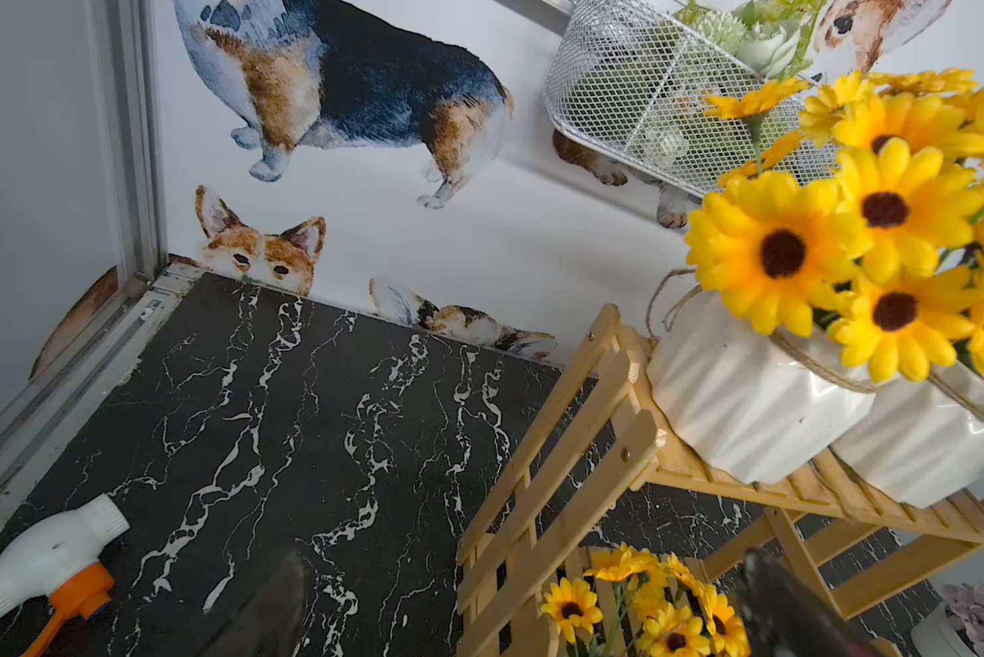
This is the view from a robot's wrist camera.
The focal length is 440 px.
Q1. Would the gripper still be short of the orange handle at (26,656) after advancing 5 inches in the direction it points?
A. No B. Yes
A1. A

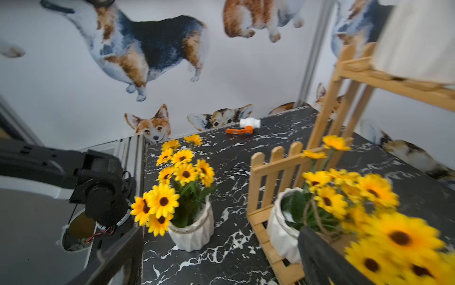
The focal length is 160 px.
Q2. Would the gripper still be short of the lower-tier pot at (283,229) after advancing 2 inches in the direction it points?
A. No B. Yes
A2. B

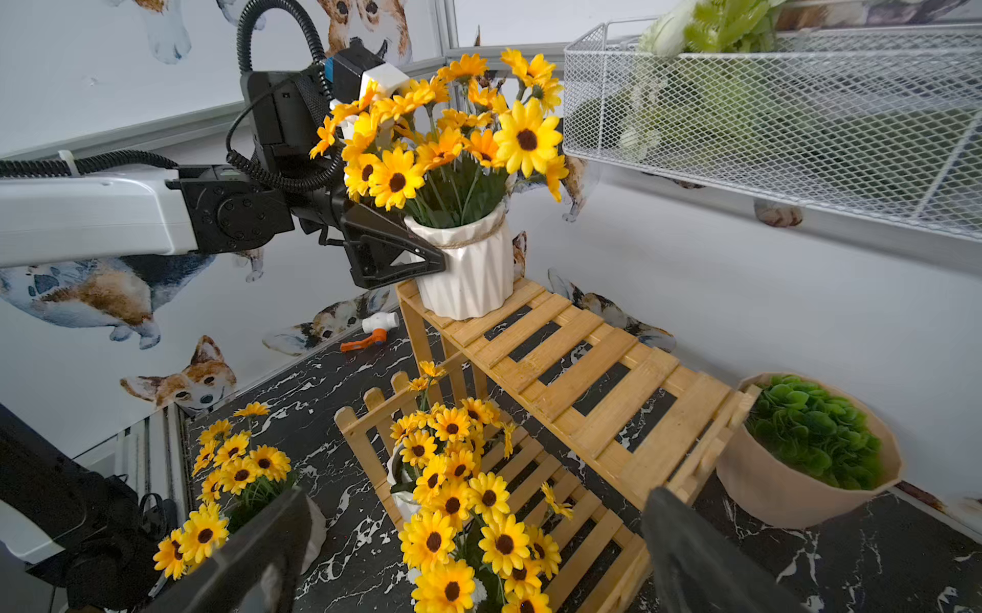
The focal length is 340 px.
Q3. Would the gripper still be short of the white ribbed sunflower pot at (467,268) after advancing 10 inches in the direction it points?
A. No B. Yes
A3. A

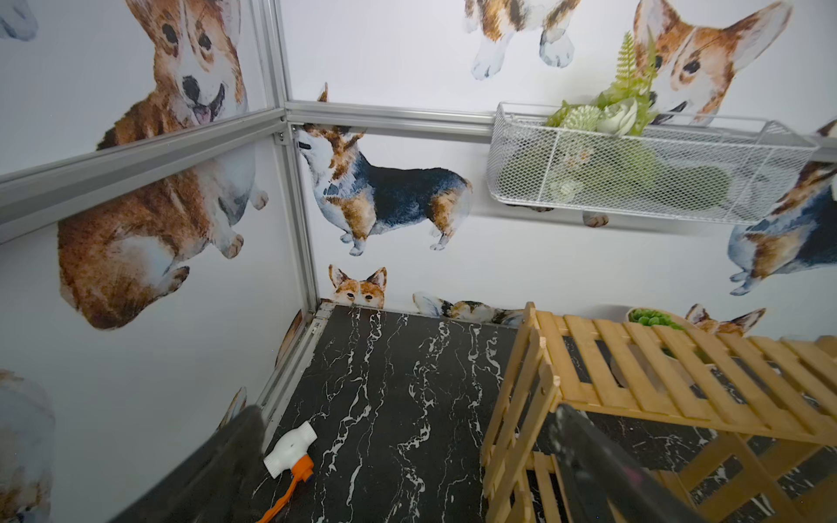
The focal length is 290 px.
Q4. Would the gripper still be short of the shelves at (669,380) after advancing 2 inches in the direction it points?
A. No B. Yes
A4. B

